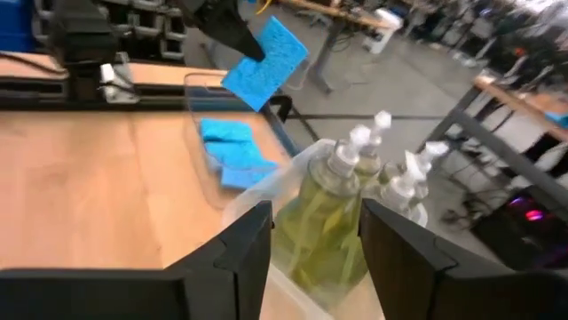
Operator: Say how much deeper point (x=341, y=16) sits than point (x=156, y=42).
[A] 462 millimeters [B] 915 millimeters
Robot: A
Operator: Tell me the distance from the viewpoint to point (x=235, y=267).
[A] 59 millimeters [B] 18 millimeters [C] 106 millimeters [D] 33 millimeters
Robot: A
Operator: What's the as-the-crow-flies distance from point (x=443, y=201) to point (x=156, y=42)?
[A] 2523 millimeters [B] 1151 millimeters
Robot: A
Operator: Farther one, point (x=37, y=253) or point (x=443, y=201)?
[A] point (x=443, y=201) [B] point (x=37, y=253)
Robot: A
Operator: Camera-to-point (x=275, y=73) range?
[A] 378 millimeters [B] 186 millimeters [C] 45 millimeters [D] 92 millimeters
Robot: A
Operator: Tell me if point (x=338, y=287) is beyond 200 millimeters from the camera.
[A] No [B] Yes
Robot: B
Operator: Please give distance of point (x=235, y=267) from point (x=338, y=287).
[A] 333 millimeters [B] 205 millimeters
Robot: A
